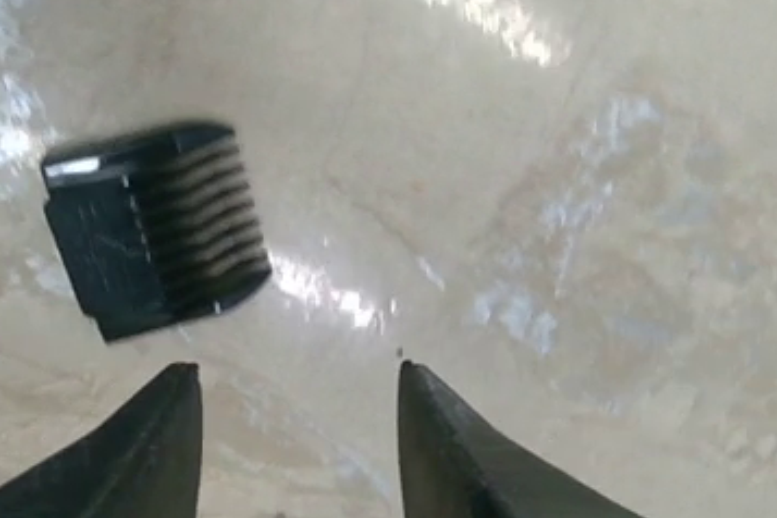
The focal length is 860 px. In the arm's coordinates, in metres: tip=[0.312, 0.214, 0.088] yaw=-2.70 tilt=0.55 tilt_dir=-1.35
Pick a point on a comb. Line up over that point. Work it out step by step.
Comb: at (151, 212)
Going straight down, the gripper lands at: (261, 250)
Error right in the picture: about -0.027 m
Error up in the picture: about 0.014 m
Picture right, in the arm's axes = (cos(yaw), sin(yaw)) = (cos(-2.70), sin(-2.70)) = (-0.904, -0.427)
Picture up, in the arm's axes = (-sin(yaw), cos(yaw)) = (0.427, -0.904)
Move = error right * picture right + error up * picture up = -0.027 * (-0.904, -0.427) + 0.014 * (0.427, -0.904) = (0.030, -0.001) m
Target = tip + move = (0.312, 0.214) + (0.030, -0.001) = (0.342, 0.213) m
Length of the move = sqrt(0.030^2 + (-0.001)^2) = 0.030 m
Already lined up (within 0.02 m)? 0.030 >= 0.02, so no
